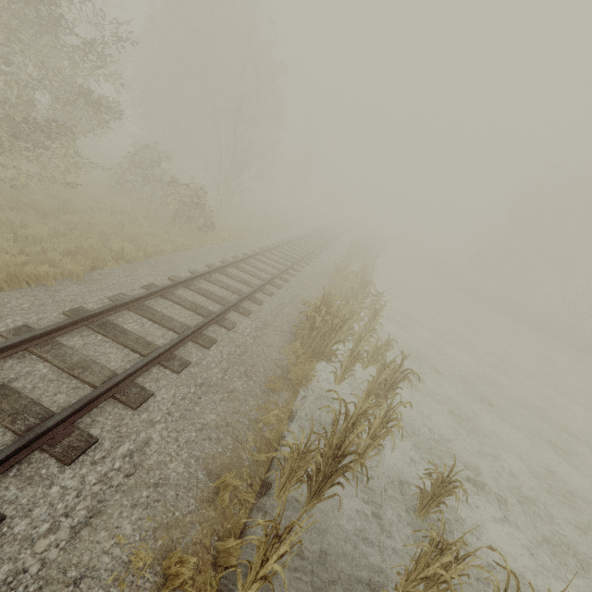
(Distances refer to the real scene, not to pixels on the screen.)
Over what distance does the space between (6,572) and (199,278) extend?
6.93 metres

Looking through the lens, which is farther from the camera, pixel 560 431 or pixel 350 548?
pixel 560 431

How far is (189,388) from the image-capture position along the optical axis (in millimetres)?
5008

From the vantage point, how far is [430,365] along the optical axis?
11891 mm

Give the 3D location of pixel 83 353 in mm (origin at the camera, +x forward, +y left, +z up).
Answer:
(4809, 3449, -939)

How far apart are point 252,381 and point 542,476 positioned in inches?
329

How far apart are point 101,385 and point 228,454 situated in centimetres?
213

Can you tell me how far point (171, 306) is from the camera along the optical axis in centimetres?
704

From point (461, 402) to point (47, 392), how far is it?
11.0 metres

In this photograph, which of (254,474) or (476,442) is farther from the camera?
(476,442)

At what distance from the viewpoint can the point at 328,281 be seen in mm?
14656

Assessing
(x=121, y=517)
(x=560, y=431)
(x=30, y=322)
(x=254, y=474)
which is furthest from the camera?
(x=560, y=431)

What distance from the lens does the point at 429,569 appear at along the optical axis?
375cm

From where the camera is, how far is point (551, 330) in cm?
2722

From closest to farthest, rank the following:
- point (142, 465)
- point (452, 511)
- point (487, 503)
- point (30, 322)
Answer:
point (142, 465), point (30, 322), point (452, 511), point (487, 503)

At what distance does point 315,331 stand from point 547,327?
1215 inches

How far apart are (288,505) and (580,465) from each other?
1030cm

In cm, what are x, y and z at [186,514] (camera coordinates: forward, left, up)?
(349, 129, -258)

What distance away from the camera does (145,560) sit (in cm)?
298

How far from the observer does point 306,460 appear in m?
4.39

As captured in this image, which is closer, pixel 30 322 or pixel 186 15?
pixel 30 322

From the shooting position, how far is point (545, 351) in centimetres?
2184
